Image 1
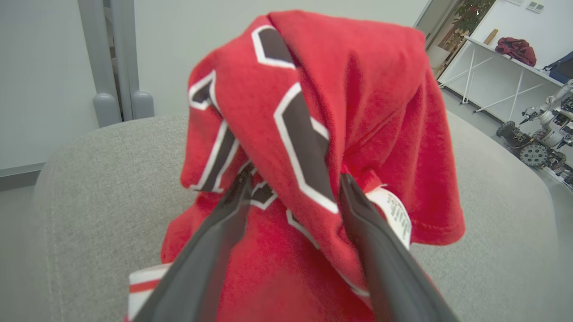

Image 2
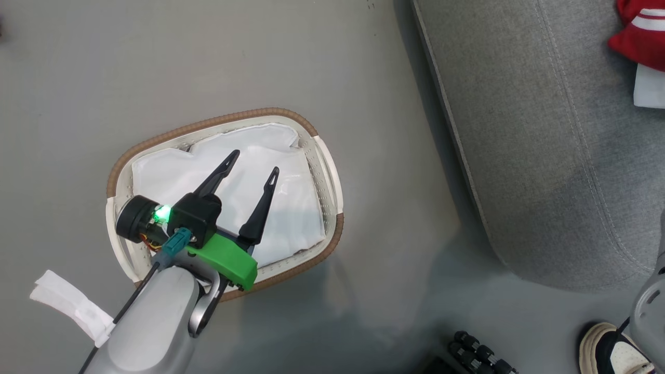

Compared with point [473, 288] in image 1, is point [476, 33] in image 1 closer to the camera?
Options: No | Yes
No
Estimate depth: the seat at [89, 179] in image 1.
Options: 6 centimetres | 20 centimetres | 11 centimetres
20 centimetres
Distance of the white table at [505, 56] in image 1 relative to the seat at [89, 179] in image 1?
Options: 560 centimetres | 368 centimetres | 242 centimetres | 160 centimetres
368 centimetres
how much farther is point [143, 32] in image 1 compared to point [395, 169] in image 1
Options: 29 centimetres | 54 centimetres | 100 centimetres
29 centimetres
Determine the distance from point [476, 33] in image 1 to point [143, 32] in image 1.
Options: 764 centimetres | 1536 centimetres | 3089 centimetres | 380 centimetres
380 centimetres
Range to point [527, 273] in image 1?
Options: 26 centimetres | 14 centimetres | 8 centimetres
26 centimetres
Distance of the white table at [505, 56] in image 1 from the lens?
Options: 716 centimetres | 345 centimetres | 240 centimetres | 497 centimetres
240 centimetres
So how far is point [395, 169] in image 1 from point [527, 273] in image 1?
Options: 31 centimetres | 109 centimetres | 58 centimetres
31 centimetres
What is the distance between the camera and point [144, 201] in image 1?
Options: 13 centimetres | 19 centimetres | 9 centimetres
19 centimetres
